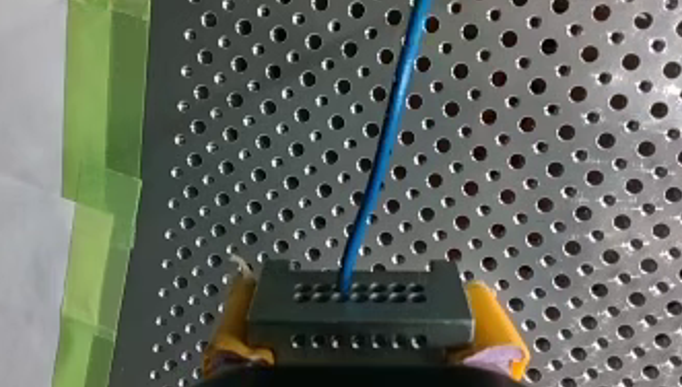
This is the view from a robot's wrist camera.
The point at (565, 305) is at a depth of 34 cm.
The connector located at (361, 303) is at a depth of 12 cm.
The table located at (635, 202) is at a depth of 32 cm.
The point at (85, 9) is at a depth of 36 cm.
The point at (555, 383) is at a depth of 36 cm.
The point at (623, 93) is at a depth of 31 cm.
